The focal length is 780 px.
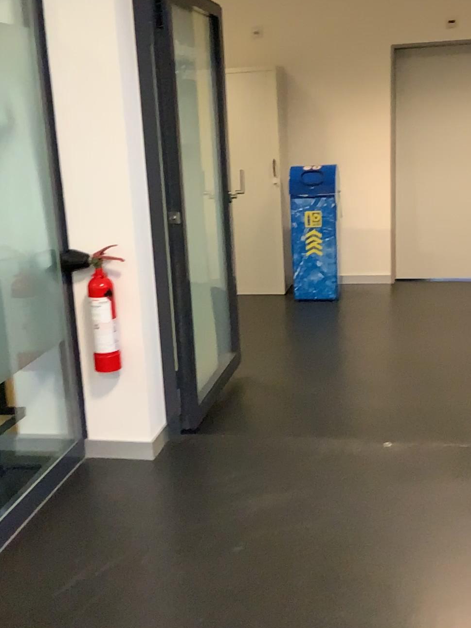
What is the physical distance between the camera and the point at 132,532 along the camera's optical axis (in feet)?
9.13

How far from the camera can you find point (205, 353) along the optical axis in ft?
13.8

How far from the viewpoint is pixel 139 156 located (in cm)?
317

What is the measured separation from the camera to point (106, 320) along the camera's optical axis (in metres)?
3.21

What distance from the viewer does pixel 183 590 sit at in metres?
2.43

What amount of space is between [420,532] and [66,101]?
2.06 metres

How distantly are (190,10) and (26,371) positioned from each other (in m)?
1.84

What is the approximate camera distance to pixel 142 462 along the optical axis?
10.9 feet

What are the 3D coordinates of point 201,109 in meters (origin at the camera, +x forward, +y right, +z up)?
(3.97, -0.18, 1.06)

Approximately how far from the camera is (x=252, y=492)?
9.94 feet

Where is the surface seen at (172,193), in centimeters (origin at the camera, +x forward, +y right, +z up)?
(338, -28, 53)

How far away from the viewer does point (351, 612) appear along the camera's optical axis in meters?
2.27

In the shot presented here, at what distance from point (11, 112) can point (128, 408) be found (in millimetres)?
1317

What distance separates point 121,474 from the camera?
3.24 m

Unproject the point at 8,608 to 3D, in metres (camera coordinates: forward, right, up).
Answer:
(2.39, -0.68, -0.89)
